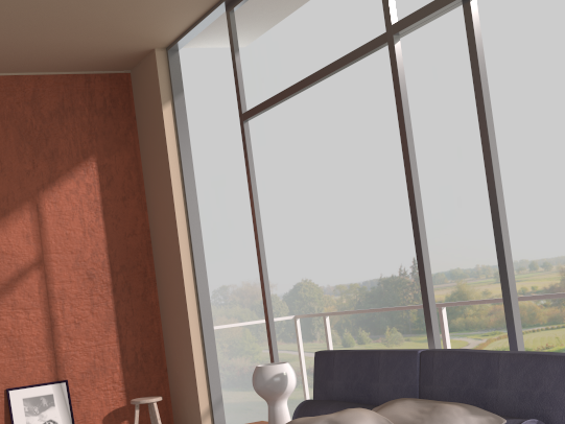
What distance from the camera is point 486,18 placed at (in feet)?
76.1

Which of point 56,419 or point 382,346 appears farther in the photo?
point 382,346

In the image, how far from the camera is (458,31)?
23291 millimetres

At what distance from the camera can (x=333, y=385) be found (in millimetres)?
4243

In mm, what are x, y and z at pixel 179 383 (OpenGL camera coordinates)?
(-780, -1301, -6918)

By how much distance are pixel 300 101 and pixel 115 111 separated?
17.0 meters

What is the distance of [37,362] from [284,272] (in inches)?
678

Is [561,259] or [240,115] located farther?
[561,259]

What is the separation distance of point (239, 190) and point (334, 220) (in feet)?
8.53

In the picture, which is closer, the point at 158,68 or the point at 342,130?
the point at 158,68

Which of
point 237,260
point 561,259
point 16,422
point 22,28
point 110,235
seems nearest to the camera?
point 22,28

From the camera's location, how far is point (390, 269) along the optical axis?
23.2 m

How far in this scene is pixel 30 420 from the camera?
652cm

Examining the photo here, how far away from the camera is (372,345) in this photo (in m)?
23.2

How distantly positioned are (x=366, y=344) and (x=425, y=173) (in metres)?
4.44

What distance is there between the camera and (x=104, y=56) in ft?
22.5

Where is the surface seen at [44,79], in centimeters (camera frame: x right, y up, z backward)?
(-181, 101, -700)

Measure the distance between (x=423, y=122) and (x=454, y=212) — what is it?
2333 mm

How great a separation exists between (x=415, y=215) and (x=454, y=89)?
19409 millimetres

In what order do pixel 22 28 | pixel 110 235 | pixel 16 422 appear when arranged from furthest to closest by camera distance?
pixel 110 235, pixel 16 422, pixel 22 28

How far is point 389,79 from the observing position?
23.6 metres

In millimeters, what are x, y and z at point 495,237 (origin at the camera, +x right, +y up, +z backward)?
(879, -110, -3957)

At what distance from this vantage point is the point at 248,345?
939 inches
